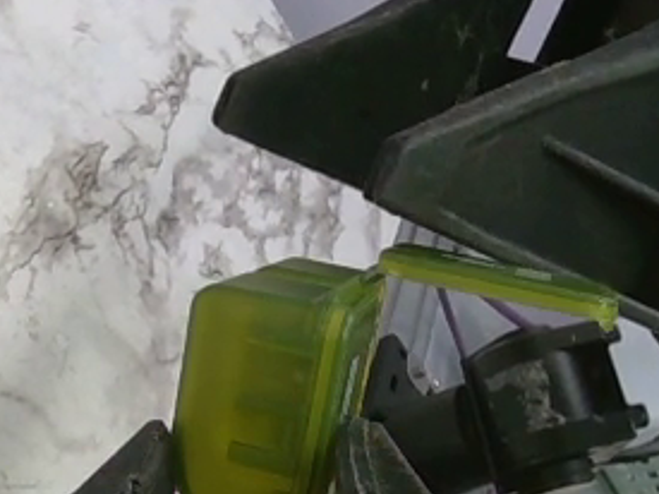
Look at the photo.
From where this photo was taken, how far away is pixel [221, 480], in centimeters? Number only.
13.4
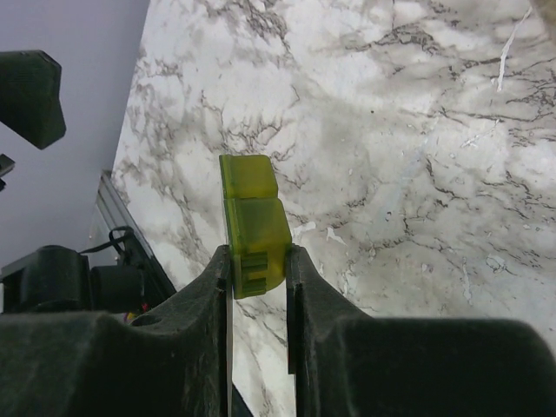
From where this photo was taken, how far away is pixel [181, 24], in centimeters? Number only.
43.0
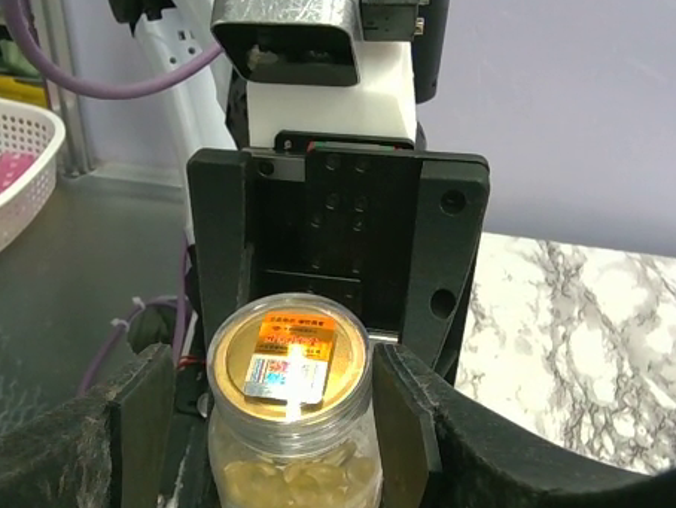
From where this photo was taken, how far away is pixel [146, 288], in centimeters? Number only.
63.8
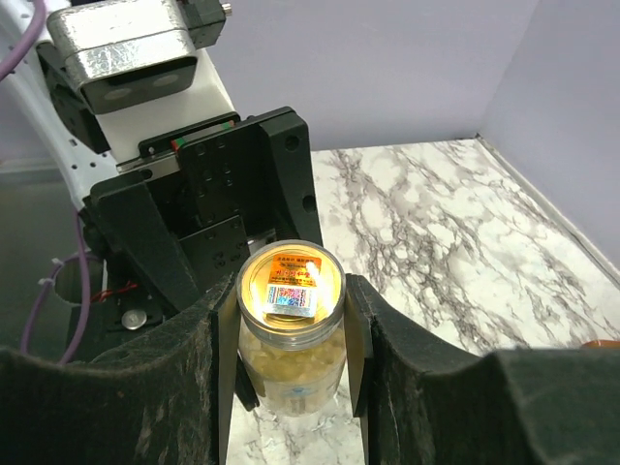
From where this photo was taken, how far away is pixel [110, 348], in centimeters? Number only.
46.8
